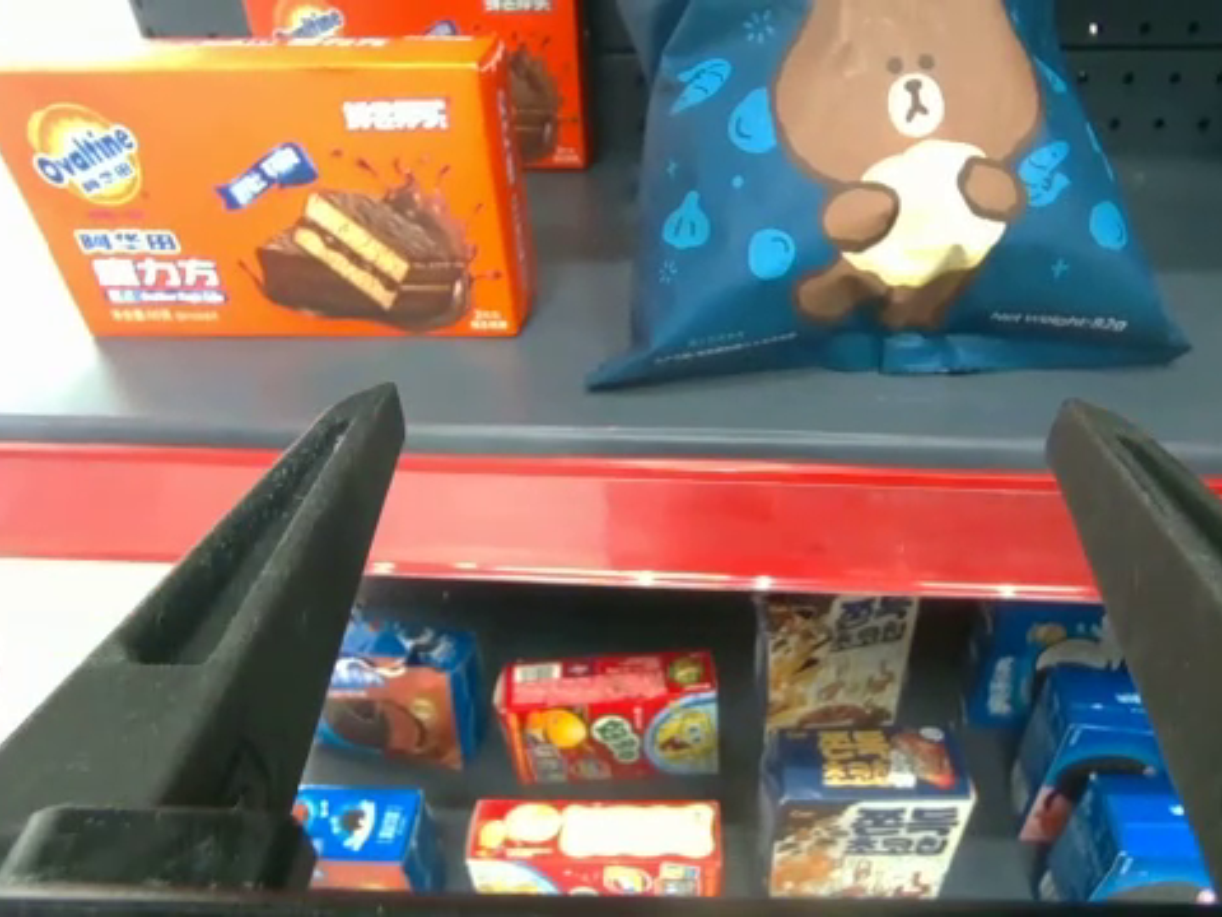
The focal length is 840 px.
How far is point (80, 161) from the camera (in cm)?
28.9
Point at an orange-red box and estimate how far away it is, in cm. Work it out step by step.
Location: (548, 849)
Edge pixels: (467, 846), (721, 850)
Apparent size = √((721 - 467)² + (850 - 846)²) = 254 px
Actual size ≈ 15.6 cm
Distance = focal length · actual size / apparent size = 840 · 15.6 / 254 = 51.6 cm
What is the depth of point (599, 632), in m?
0.67
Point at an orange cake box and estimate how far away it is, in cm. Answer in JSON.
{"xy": [271, 189], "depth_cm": 28.9}
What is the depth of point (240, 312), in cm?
32.5
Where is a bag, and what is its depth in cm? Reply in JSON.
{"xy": [882, 227], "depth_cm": 25.5}
